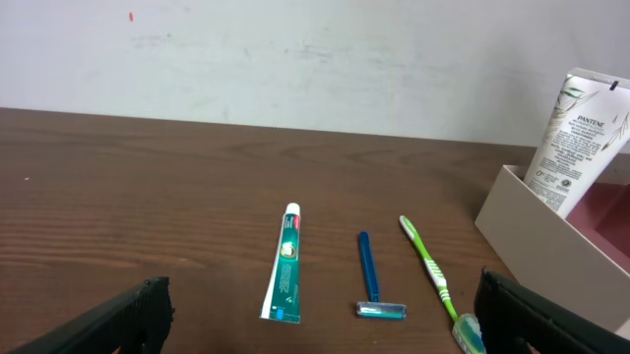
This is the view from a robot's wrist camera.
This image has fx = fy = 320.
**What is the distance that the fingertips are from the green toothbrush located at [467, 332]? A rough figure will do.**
approximately 9 in

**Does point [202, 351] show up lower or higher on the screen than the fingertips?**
lower

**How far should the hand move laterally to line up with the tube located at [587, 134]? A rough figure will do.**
right: 10 in

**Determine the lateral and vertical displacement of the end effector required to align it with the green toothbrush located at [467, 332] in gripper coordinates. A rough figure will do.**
right: 5 in, down: 6 in

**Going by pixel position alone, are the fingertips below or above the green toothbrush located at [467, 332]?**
above

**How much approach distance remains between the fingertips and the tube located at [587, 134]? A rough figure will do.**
approximately 8 in

